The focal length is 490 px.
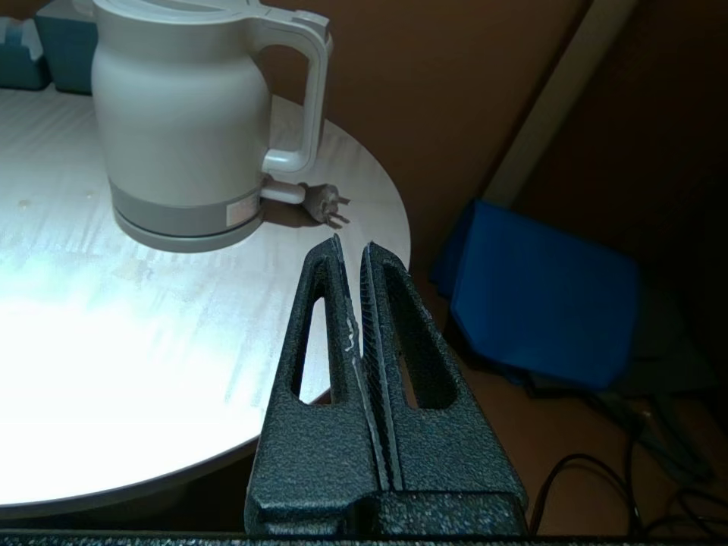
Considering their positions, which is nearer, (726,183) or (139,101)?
(139,101)

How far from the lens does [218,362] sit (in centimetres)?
33.6

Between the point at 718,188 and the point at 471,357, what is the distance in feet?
1.46

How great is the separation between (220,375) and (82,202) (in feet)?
0.80

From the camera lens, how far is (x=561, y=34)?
707 mm

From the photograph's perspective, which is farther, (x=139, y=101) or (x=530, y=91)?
(x=530, y=91)

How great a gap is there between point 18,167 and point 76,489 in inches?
14.14

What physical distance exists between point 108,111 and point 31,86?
0.34 meters

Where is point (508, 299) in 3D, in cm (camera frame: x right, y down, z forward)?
(20.6, 3.8, 72.9)

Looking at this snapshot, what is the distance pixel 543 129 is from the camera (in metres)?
0.78

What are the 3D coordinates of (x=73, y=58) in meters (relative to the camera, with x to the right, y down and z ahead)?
(-0.347, -0.257, 0.552)

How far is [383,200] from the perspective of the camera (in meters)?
0.49

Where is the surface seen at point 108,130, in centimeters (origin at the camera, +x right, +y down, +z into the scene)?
(-19.8, -11.0, 35.9)

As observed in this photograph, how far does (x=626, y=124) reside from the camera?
733 millimetres

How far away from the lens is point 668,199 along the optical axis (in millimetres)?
809

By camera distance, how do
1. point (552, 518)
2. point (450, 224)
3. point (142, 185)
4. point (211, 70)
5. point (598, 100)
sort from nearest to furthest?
point (211, 70) → point (142, 185) → point (552, 518) → point (598, 100) → point (450, 224)

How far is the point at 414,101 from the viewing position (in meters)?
0.76

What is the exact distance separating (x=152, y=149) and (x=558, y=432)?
617 mm

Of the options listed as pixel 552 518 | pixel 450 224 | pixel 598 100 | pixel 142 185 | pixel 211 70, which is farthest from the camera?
pixel 450 224

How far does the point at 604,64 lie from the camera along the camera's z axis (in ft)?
2.28

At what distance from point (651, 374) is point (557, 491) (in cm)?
26.4

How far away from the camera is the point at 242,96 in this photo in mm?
341

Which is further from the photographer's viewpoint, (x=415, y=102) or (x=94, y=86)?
(x=415, y=102)
